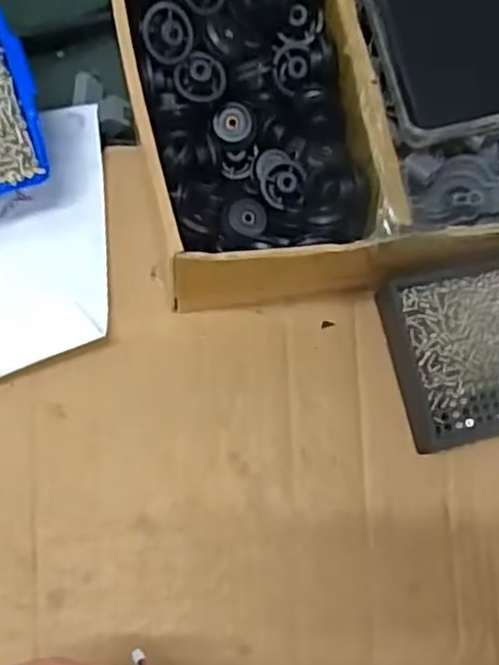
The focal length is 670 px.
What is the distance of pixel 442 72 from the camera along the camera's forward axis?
0.479 m

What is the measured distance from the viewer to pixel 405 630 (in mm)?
315

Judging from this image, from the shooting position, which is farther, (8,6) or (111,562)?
(8,6)

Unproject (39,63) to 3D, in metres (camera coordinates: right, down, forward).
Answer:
(-0.109, -0.137, 0.380)

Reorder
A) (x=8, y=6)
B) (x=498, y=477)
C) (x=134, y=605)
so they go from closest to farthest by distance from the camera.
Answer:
(x=134, y=605), (x=498, y=477), (x=8, y=6)

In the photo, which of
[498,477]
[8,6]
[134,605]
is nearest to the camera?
[134,605]

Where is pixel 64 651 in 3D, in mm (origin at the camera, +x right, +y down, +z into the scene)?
(-87, 150, 296)

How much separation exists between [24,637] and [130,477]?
8.8cm

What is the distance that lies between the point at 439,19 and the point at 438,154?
0.606 ft

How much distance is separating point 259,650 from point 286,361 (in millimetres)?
146

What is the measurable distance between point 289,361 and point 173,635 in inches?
5.85

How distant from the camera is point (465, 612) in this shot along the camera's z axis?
31.9 cm

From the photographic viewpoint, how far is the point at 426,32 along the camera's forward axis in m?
0.474

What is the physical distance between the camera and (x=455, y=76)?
0.478m

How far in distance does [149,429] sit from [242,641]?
0.377 feet

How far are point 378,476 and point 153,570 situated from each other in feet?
0.405

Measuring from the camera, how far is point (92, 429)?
329 mm

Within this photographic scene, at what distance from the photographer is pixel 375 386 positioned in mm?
347

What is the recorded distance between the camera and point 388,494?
1.095 ft

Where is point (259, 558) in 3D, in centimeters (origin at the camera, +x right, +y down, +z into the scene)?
(0.5, 11.4, 31.9)

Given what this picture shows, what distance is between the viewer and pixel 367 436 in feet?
1.119

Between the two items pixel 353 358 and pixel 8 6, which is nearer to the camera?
pixel 353 358
